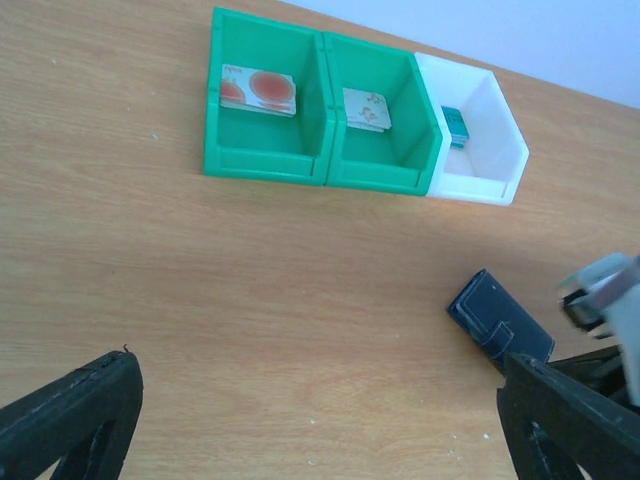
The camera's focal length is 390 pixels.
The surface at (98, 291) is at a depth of 313 mm.
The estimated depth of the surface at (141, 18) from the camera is 478 mm.
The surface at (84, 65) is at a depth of 418 mm.
